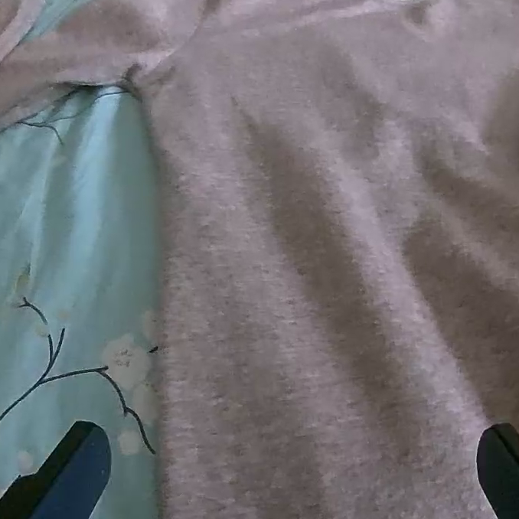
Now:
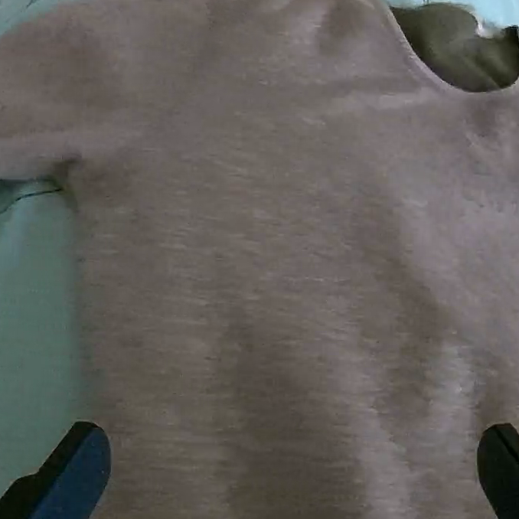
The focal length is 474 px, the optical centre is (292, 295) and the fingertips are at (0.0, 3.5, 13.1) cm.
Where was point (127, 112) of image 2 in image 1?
[164, 40]
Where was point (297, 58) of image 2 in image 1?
out of view
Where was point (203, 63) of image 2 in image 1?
[209, 10]
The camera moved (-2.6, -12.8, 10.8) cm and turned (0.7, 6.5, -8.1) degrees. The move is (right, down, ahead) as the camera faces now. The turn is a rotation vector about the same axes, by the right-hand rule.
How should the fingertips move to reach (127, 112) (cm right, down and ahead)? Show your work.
Same point in image 1: (164, 40)
Lens distortion: too large to triangulate
Depth ~ 22.1 cm
Right of the camera ~ -8.5 cm
Down from the camera ~ -9.4 cm
Offset = (right, down, depth) - fingertips = (-8.5, -9.4, 22.1) - (0.0, 3.5, 13.1) = (-8.5, -12.9, 9.0) cm
Would the fingertips close on that exact spot? no
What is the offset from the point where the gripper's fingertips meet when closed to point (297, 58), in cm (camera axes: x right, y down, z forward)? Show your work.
Same point in image 1: out of view, so can't triangulate
Depth ~ 26.6 cm
Right of the camera ~ 0.3 cm
Down from the camera ~ -14.6 cm
Offset = (right, down, depth) - fingertips = (0.3, -14.6, 26.6) - (0.0, 3.5, 13.1) = (0.3, -18.1, 13.5) cm
Would the fingertips close on that exact spot? no
